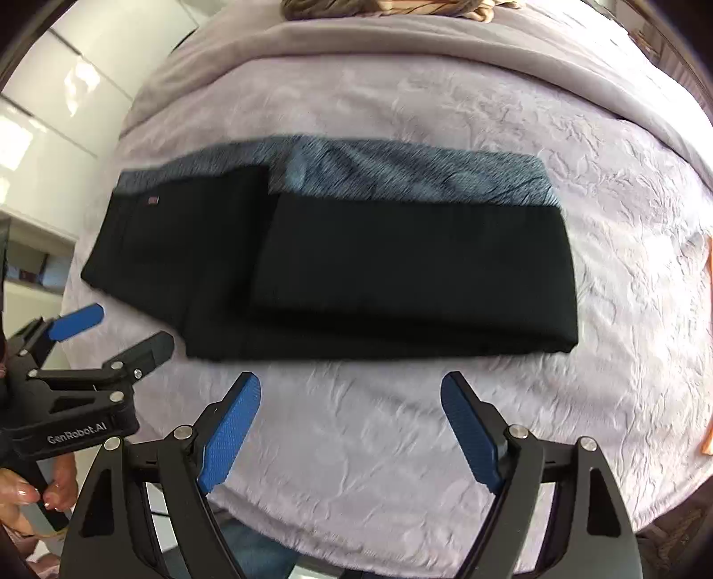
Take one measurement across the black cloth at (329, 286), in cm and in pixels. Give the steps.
Actual size ≈ 11.7 cm
Endpoints: (329, 197), (330, 358)
Size in pixels = √((330 − 329)² + (358 − 197)²) = 161 px
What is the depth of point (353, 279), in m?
0.17
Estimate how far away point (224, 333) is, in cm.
20.9
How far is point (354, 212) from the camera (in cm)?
18.6
